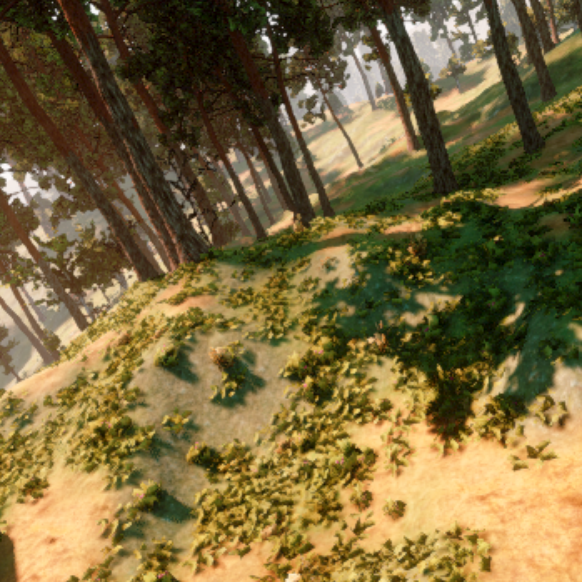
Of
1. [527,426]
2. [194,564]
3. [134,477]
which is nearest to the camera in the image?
[527,426]

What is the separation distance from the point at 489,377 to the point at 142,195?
29.2 metres

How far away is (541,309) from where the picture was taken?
404 inches

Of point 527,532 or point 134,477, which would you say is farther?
point 134,477

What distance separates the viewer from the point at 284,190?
144 feet

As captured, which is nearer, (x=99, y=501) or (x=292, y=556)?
(x=292, y=556)

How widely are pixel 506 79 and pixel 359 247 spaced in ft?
37.2

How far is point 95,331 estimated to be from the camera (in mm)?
20352

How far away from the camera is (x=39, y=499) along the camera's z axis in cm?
1273

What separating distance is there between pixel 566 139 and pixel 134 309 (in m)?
18.1

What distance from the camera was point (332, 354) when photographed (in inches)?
526

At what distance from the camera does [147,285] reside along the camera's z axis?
30.0 meters

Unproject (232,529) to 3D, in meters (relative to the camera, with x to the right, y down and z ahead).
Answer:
(-1.10, 4.69, 10.74)

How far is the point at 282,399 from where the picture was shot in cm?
1336

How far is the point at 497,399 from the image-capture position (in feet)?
31.9

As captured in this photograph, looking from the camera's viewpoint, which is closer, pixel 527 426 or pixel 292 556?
pixel 527 426

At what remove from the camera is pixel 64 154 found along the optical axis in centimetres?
2827

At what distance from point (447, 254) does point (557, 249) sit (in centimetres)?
314

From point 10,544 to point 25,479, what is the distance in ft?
6.38

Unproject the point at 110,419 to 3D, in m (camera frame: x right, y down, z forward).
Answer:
(-4.37, 3.16, 13.72)

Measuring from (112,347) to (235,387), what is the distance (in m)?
4.64

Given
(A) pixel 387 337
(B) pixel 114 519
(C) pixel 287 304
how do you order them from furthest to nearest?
(C) pixel 287 304, (A) pixel 387 337, (B) pixel 114 519

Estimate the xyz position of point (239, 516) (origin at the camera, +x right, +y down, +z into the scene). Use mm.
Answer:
(-1000, 4565, 11070)
